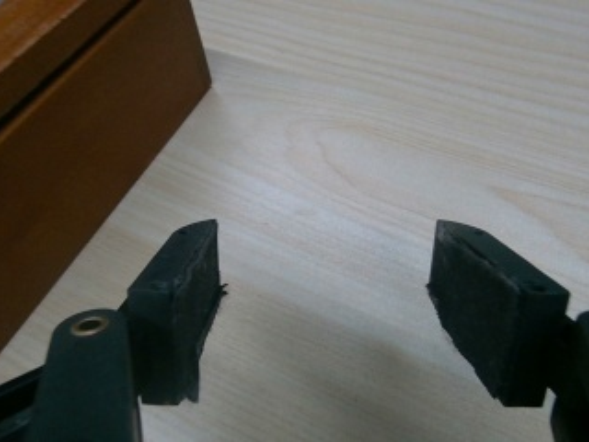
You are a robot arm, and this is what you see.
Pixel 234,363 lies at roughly 12.1 centimetres from the camera.
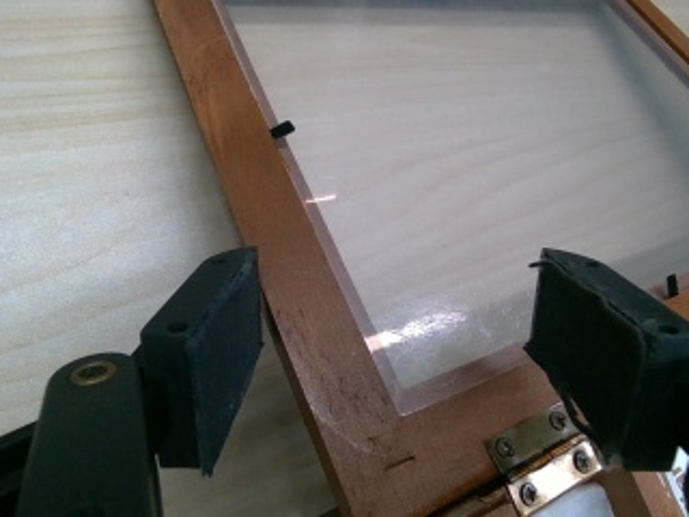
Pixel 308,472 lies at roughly 12.7 centimetres from the camera.
